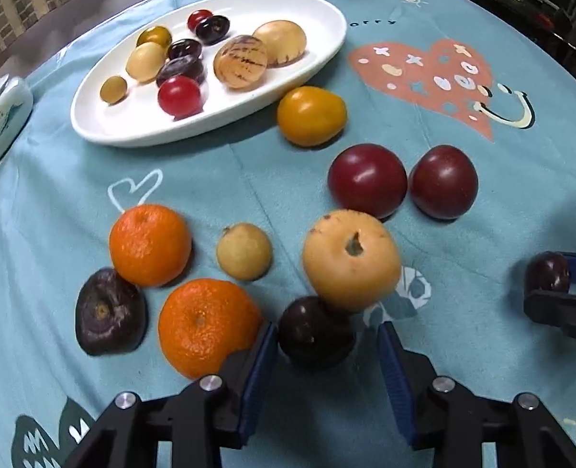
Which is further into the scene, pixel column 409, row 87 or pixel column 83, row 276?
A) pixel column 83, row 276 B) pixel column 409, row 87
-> B
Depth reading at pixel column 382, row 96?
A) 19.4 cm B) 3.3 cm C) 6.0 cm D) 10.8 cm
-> A
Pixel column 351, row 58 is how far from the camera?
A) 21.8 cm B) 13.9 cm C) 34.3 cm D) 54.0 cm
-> A
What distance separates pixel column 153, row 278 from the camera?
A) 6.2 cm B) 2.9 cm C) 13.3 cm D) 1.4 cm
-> C
